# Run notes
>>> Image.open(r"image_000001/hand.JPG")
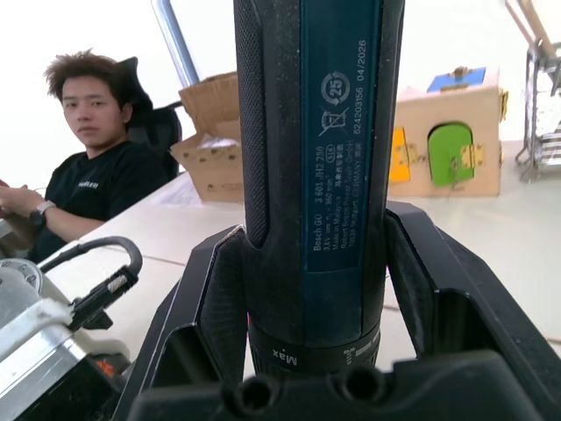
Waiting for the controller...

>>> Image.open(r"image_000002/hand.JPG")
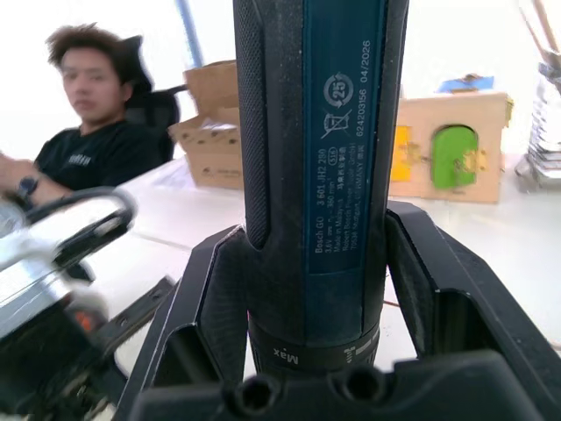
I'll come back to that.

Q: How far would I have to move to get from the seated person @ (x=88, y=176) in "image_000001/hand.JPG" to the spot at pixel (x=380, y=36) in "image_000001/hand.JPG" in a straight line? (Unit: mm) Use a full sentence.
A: In the real scene, the seated person @ (x=88, y=176) in "image_000001/hand.JPG" and the spot at pixel (x=380, y=36) in "image_000001/hand.JPG" are separated by 1107mm, point to point.
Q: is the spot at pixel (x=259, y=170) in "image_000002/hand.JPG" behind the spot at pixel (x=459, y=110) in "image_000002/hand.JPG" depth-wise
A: nope
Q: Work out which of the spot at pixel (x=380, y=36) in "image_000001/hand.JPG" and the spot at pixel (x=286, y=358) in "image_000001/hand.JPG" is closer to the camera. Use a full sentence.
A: The spot at pixel (x=380, y=36) in "image_000001/hand.JPG" and the spot at pixel (x=286, y=358) in "image_000001/hand.JPG" differ in depth, and the closer of them is the spot at pixel (x=380, y=36) in "image_000001/hand.JPG".
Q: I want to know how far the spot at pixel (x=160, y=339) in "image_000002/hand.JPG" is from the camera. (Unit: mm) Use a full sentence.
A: The picture puts the spot at pixel (x=160, y=339) in "image_000002/hand.JPG" at a depth of 60mm.
